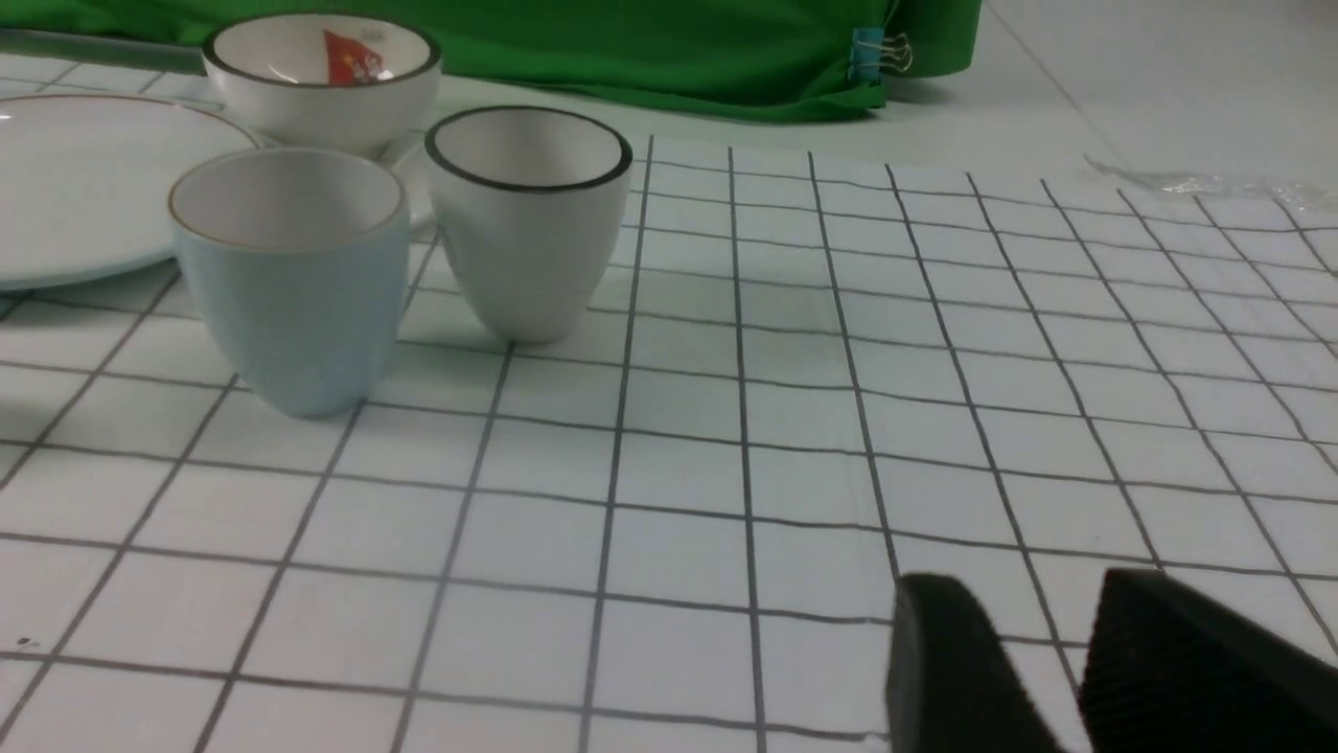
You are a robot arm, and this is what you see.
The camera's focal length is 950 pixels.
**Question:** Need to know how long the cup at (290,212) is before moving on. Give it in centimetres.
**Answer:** ~9.7 centimetres

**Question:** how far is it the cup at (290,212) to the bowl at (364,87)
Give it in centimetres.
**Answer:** ~12.3 centimetres

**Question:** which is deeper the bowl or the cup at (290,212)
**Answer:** The bowl

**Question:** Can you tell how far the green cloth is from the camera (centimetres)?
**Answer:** ~61.5 centimetres

